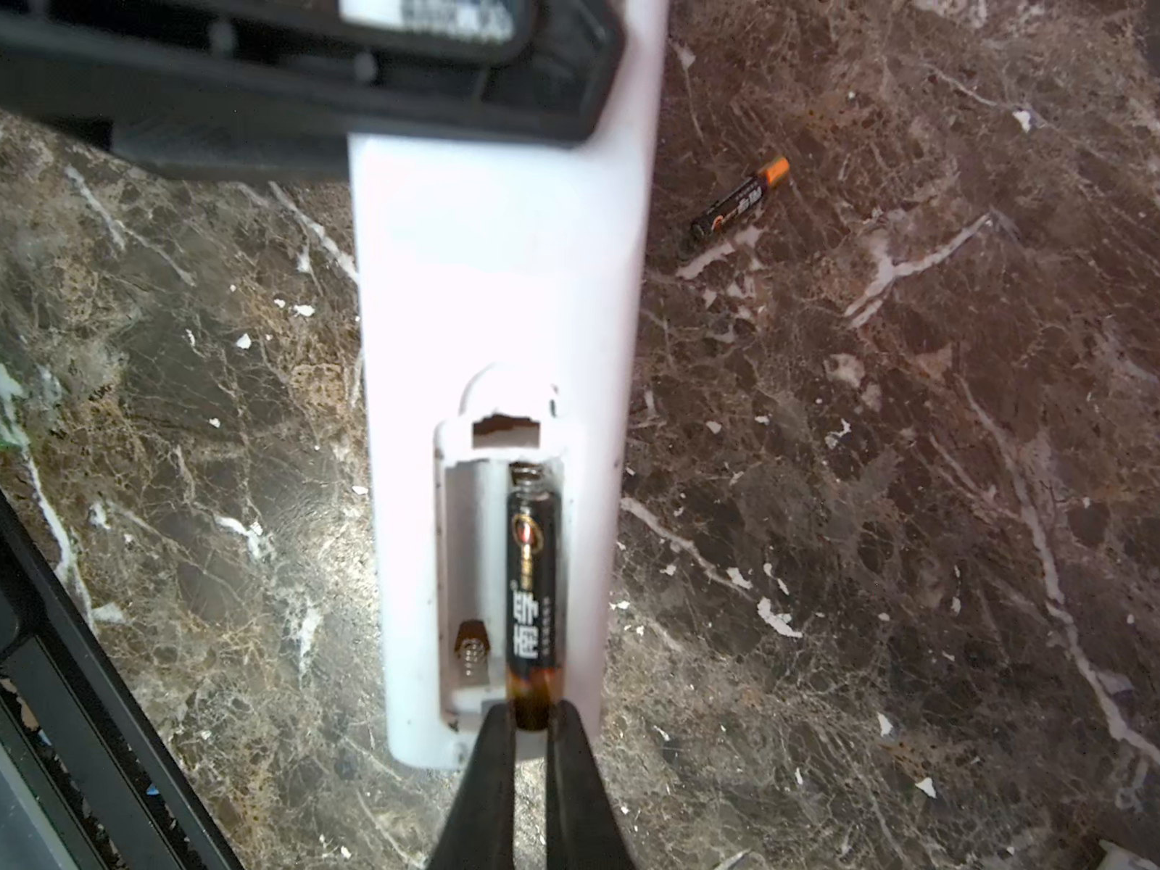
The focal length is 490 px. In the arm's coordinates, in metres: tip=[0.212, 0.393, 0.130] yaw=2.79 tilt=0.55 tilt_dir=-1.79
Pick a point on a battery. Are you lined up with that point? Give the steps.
Battery: pixel (532, 571)
Going straight down, the gripper lands at: (542, 598)
Error right in the image ≈ 0.002 m
Error up in the image ≈ 0.029 m
Image right, in the arm's axes = (cos(yaw), sin(yaw)) = (cos(2.79), sin(2.79)) = (-0.939, 0.344)
Image up, in the arm's axes = (-sin(yaw), cos(yaw)) = (-0.344, -0.939)
Move = error right × image right + error up × image up = 0.002 × (-0.939, 0.344) + 0.029 × (-0.344, -0.939) = (-0.012, -0.027) m
New position = tip + move = (0.212, 0.393) + (-0.012, -0.027) = (0.200, 0.366) m
Length of the move = √((-0.012)² + (-0.027)²) = 0.030 m
Lined up (within 0.02 m)? 0.030 ≥ 0.02, so no
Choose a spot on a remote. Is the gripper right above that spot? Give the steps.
Remote: pixel (498, 264)
Going straight down, the gripper lands at: (542, 598)
Error right in the image ≈ -0.001 m
Error up in the image ≈ 0.076 m
Image right, in the arm's axes = (cos(yaw), sin(yaw)) = (cos(2.79), sin(2.79)) = (-0.939, 0.344)
Image up, in the arm's axes = (-sin(yaw), cos(yaw)) = (-0.344, -0.939)
Move = error right × image right + error up × image up = -0.001 × (-0.939, 0.344) + 0.076 × (-0.344, -0.939) = (-0.025, -0.072) m
New position = tip + move = (0.212, 0.393) + (-0.025, -0.072) = (0.187, 0.321) m
Length of the move = √((-0.025)² + (-0.072)²) = 0.076 m
Lined up (within 0.02 m)? 0.076 ≥ 0.02, so no
